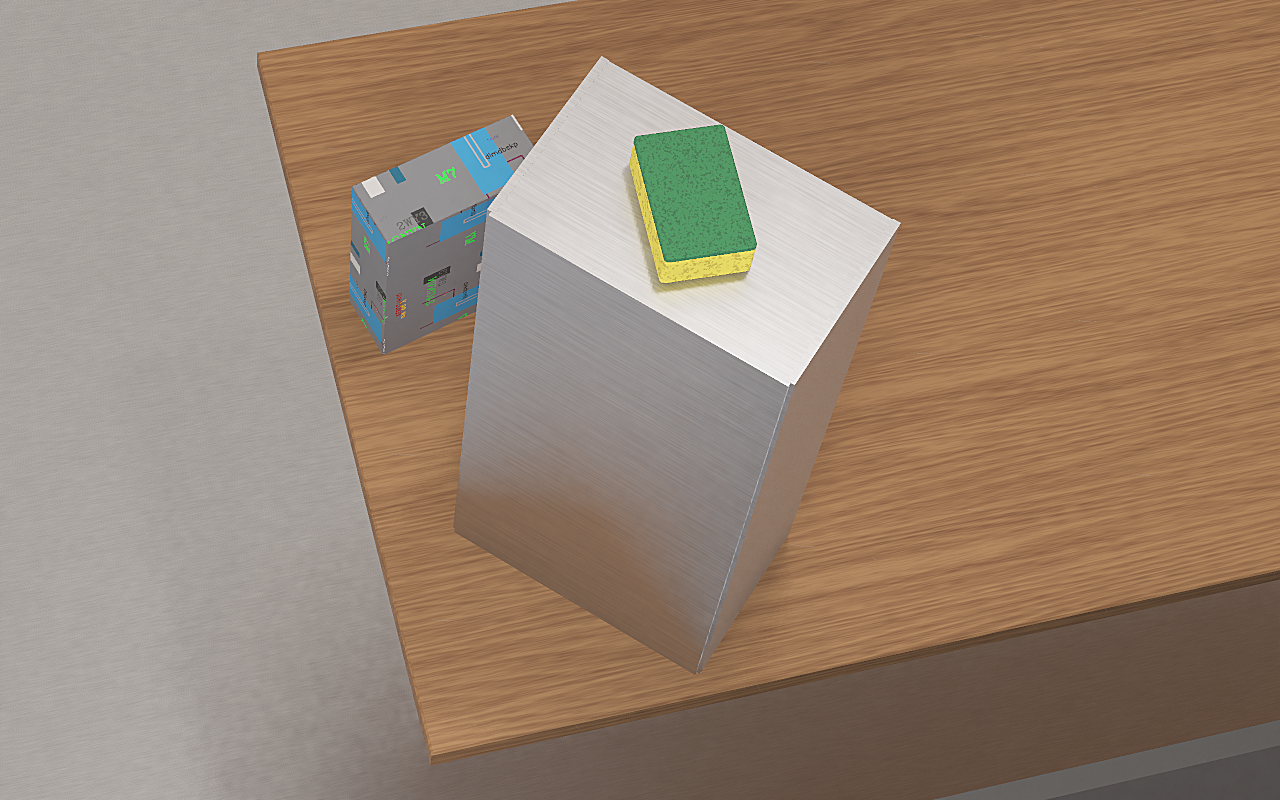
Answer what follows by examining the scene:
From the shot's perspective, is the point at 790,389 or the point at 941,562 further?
the point at 941,562

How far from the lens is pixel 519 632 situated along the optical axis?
257.8 cm

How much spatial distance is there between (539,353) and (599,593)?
37.1 cm

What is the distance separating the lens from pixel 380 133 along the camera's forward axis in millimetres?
2803

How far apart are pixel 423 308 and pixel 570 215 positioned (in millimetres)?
555

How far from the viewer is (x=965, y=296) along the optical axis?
9.143 feet

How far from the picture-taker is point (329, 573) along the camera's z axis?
3450mm

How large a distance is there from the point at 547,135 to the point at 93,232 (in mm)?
1605

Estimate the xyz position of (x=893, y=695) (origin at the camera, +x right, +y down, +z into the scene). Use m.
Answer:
(0.306, 0.357, 3.453)

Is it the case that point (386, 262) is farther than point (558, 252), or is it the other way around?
point (386, 262)

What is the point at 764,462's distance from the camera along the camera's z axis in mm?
2193

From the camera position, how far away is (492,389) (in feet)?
7.681

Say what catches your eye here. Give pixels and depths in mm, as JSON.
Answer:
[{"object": "box", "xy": [428, 233], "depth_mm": 2532}]

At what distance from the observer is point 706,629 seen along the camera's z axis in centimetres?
248.6

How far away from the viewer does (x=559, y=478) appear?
7.893 ft

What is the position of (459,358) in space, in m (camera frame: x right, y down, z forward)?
(-0.170, -0.039, 2.699)

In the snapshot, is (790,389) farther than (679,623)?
No

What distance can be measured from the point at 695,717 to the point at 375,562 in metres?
0.430
